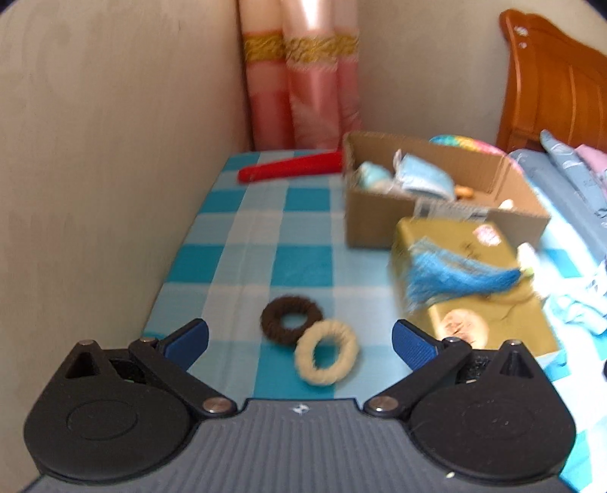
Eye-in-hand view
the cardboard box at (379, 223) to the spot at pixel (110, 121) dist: 0.241 m
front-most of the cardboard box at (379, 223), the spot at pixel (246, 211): the cardboard box at (379, 223)
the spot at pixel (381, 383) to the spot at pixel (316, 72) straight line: 0.464 m
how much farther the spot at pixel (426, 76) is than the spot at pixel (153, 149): 0.642 m
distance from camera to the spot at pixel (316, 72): 0.410 m
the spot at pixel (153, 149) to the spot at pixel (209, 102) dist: 0.170 m
